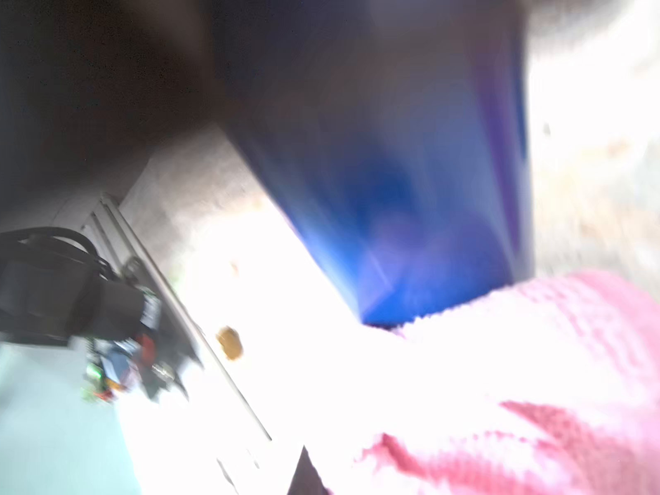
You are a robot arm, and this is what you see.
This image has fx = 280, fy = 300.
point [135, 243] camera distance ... 441 mm
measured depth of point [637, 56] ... 214 mm
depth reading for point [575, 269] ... 180 mm
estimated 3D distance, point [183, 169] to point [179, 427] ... 353 mm
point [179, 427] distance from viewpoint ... 272 mm
